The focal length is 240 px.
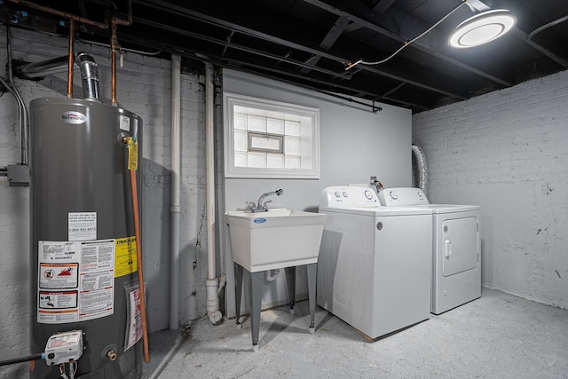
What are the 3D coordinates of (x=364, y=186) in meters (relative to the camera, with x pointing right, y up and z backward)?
(0.85, 0.03, -2.51)

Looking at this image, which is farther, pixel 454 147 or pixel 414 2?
pixel 454 147

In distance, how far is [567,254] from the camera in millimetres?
2090

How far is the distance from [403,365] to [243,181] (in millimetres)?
1659

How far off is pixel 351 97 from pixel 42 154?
259 centimetres

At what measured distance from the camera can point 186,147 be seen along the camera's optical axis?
194 centimetres

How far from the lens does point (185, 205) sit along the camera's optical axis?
1.92 meters

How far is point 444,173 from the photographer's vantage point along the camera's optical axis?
116 inches

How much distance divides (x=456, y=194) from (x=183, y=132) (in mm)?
3057

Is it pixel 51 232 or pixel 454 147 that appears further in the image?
pixel 454 147

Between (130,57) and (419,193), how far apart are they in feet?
10.00

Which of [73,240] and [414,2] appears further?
[414,2]

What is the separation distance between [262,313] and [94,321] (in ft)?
4.13

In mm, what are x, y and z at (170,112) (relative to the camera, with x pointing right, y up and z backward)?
(-891, 608, -1879)

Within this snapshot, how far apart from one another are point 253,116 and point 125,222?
134 centimetres

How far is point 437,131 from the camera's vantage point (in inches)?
119

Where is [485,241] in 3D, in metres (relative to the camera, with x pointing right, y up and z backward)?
(2.19, -0.57, -2.59)

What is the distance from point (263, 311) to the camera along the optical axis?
210cm

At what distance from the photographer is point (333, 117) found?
249 cm

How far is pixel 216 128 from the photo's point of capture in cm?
207

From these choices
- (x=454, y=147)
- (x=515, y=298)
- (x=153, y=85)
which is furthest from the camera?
(x=454, y=147)

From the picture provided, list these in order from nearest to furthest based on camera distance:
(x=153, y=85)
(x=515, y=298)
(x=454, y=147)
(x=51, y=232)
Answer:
(x=51, y=232) → (x=153, y=85) → (x=515, y=298) → (x=454, y=147)

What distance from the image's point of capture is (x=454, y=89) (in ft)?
8.52
